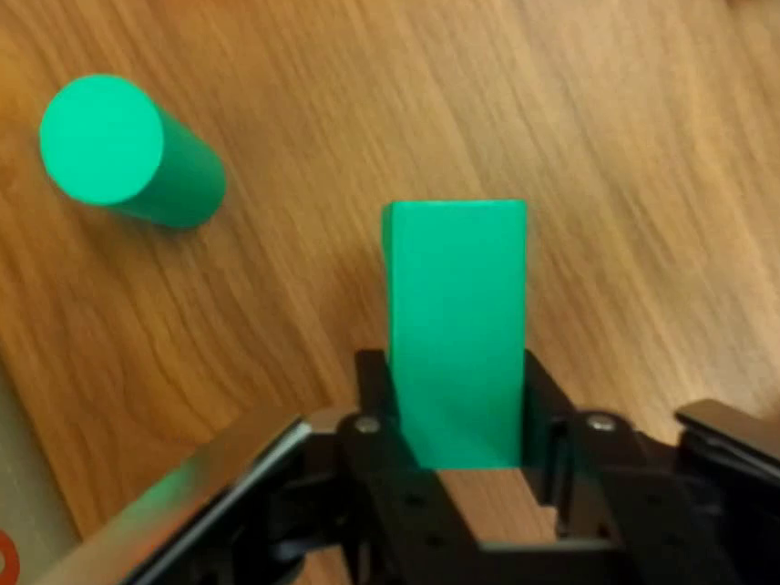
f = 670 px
Input: Quick one: is the block @ x=458, y=309 under 6.6 cm wide?
(A) No
(B) Yes
Output: B
Input: Depth to the block @ x=458, y=309, please.
(A) 15.5 cm
(B) 7.6 cm
Output: A
Input: How long is the block @ x=458, y=309, as best you can tell?
(A) 3.9 cm
(B) 1.5 cm
(C) 2.4 cm
(D) 6.2 cm
Output: D
